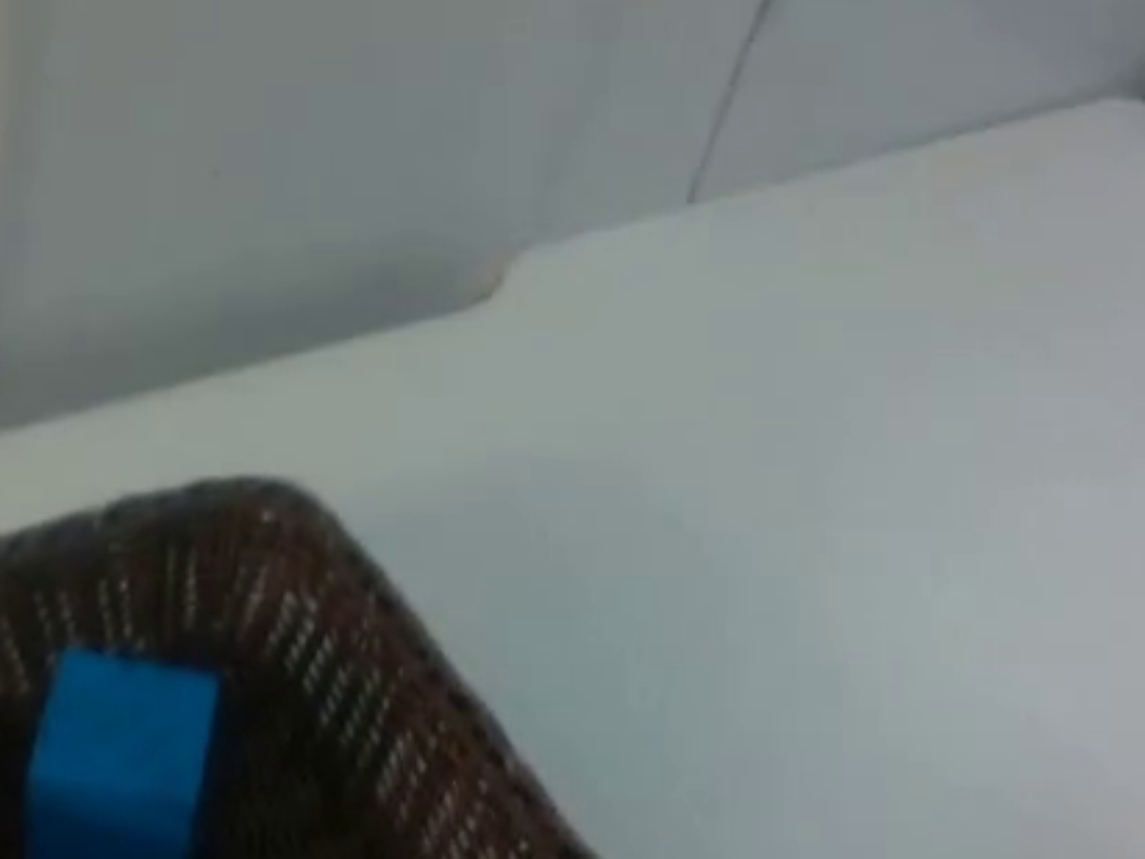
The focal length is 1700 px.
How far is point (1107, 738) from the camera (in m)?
0.665
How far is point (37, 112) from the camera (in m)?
0.615
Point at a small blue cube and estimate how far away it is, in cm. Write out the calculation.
Position in the image: (115, 782)
Opposite edges: (32, 760), (199, 790)
Size in pixels = sqrt((199 - 32)**2 + (790 - 760)**2) = 170 px
Actual size ~ 4.8 cm
Depth = focal length * actual size / size in pixels = 1700 * 4.8 / 170 = 48.0 cm
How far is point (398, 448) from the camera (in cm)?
71.7
